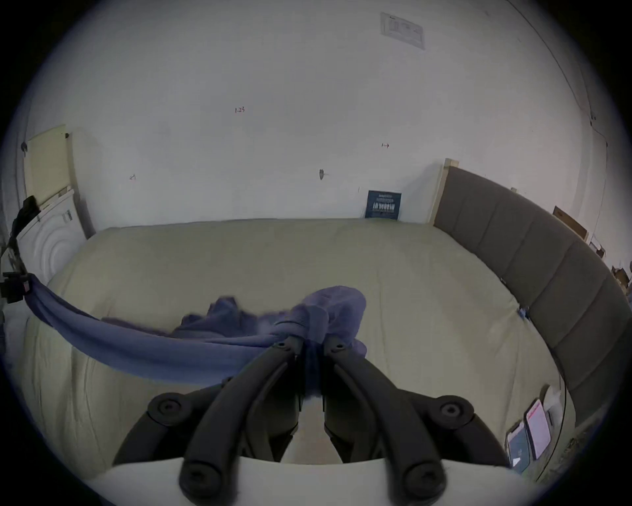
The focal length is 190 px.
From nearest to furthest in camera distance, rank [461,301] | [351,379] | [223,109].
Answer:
[351,379] → [461,301] → [223,109]

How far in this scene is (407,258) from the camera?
0.480 metres

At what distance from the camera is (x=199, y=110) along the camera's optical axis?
504mm

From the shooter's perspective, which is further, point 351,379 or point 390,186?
point 390,186

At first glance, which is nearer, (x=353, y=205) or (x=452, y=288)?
(x=452, y=288)

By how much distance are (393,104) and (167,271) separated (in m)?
1.003

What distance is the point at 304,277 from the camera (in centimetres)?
42.1

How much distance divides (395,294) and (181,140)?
0.948 metres

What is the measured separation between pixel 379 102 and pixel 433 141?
318mm

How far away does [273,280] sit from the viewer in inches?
16.28

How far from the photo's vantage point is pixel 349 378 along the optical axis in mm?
65

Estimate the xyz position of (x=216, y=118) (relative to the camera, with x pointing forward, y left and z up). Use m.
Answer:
(0.542, 0.390, 0.527)

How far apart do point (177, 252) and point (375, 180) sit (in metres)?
0.825

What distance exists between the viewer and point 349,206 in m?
0.834

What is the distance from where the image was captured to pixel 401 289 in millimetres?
387

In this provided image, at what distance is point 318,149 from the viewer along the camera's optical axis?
67.4cm

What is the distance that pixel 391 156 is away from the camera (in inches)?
27.89

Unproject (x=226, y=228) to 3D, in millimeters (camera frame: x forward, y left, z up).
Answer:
(624, 321, 90)

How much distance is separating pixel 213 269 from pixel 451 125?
3.754ft

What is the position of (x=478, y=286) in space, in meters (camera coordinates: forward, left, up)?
(0.366, -0.429, -0.087)

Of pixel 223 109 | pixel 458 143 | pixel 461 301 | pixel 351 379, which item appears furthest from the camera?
pixel 458 143

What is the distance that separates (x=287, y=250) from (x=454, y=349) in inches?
18.15

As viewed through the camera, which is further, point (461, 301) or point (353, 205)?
point (353, 205)
